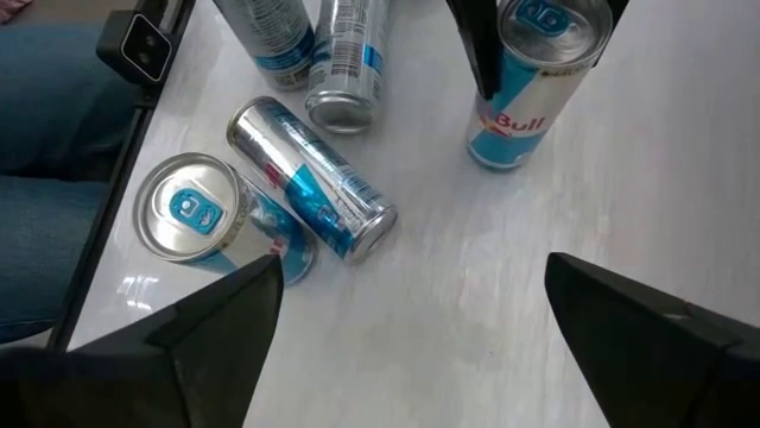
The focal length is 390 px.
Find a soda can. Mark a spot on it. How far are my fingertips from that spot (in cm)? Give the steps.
Where the fingertips would meet: pixel (416, 278), depth ≈ 10.9 cm
Soda can: pixel (344, 209), depth ≈ 25.3 cm
Forward = object depth - fingertip depth = 25.3 - 10.9 = 14.4 cm
Right of the fingertips ≈ -3.3 cm
Down from the fingertips ≈ -2.0 cm
Total distance = √(forward² + right² + down²) = √(14.4² + (-3.3)² + (-2.0)²) = 14.9 cm
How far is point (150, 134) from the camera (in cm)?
34.7
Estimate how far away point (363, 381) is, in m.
0.271
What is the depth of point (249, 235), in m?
0.181
